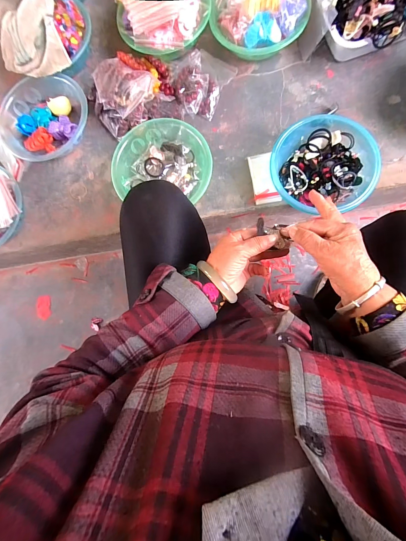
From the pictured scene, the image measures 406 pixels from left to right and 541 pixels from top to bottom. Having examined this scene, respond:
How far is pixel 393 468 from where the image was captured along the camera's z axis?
0.482 ft

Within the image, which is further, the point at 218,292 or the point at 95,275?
the point at 95,275

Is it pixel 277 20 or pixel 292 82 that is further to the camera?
pixel 292 82

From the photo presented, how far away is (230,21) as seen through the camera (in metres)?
0.591

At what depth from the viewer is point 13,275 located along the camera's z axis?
34.81 inches

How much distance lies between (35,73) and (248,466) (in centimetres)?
89.6

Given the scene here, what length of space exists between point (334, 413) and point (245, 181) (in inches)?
22.17

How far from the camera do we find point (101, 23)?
705 mm

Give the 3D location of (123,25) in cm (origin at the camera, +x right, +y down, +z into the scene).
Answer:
(-20.0, -62.0, 62.5)

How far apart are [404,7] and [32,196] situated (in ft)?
3.177

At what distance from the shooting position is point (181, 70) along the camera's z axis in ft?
2.139

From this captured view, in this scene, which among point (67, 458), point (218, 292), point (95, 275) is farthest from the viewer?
point (95, 275)

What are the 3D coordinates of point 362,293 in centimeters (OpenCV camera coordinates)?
(17.8, 2.5, 28.2)

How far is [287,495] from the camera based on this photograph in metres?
0.132

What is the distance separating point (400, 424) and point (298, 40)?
32.93 inches

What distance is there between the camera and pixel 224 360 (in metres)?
0.226

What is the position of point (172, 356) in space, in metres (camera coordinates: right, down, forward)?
(-0.029, 0.082, 0.247)

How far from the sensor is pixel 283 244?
354 mm

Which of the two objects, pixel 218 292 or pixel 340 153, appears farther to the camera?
pixel 340 153

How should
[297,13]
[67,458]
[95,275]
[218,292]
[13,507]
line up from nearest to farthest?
[13,507], [67,458], [218,292], [297,13], [95,275]

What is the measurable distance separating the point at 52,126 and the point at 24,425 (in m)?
0.722

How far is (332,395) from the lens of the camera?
0.188m

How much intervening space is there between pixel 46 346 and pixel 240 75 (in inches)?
39.79
